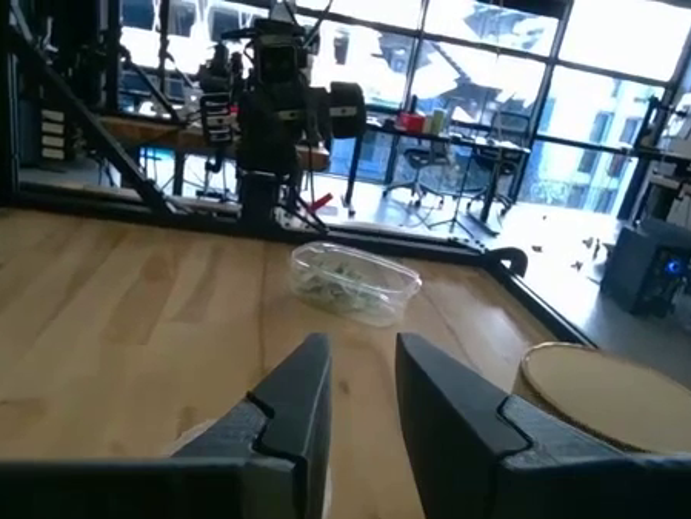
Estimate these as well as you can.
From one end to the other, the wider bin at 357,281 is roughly 139 millimeters.
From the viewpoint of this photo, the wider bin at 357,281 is 546 millimeters away.
